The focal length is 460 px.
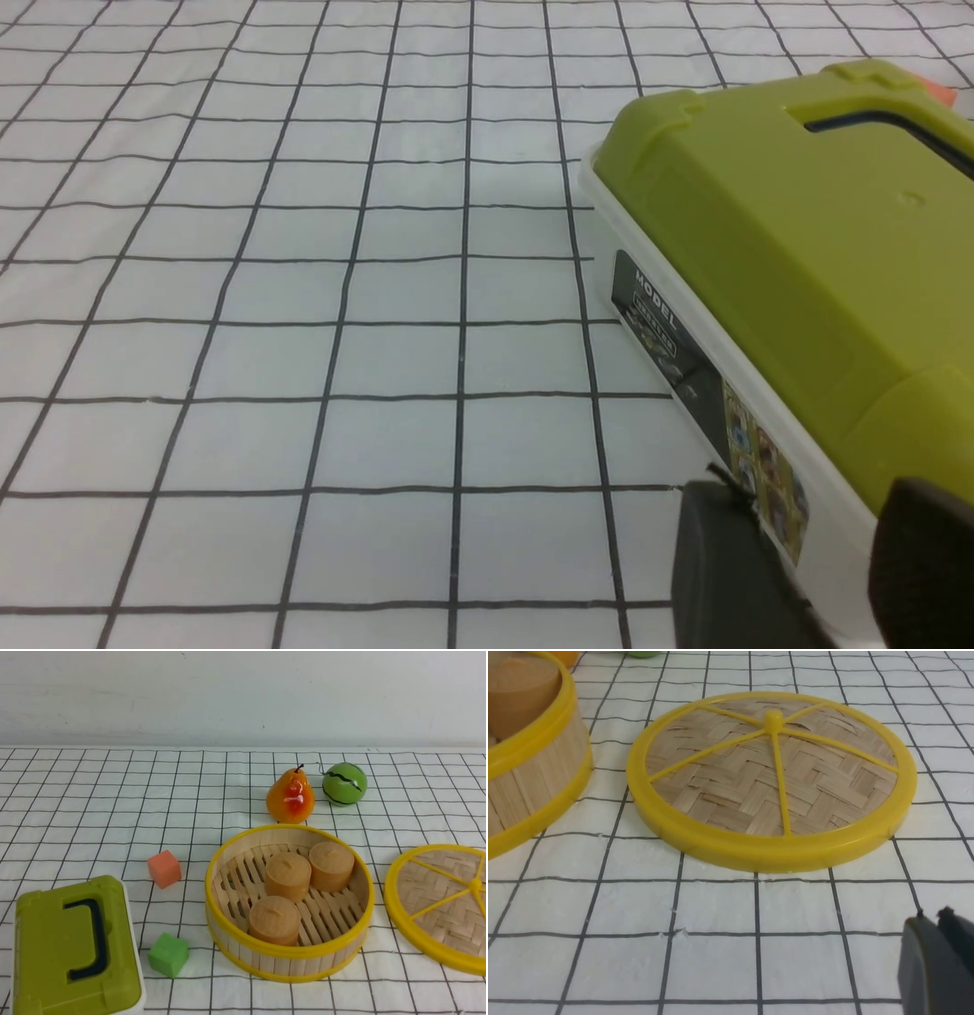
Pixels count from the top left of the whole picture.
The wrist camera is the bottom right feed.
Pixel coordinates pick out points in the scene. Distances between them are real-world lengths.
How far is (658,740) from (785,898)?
0.177 m

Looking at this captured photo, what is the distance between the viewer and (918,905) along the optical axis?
27.7cm

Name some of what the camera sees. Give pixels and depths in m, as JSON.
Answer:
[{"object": "lid", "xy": [770, 772], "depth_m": 0.331}, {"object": "basket", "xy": [497, 787], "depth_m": 0.292}]

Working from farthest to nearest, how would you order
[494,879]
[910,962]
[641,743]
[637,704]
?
[637,704]
[641,743]
[494,879]
[910,962]

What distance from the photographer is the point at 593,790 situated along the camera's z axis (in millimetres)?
367

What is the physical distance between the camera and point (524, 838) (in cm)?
32.5

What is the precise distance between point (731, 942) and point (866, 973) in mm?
76

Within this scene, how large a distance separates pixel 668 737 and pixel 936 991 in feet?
1.055

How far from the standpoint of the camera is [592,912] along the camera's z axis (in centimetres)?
28.1

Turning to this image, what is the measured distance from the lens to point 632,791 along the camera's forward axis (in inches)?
13.20

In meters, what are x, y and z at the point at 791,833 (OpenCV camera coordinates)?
(0.039, 0.000, 0.296)

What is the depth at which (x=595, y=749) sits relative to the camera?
0.410m

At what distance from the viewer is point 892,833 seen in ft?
1.042

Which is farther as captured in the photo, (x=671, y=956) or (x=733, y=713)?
(x=733, y=713)

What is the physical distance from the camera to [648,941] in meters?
0.264

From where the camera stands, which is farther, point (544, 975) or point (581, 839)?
point (581, 839)

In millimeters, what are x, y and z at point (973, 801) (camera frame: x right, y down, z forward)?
(185, -24, 346)

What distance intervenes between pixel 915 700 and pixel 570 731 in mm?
333
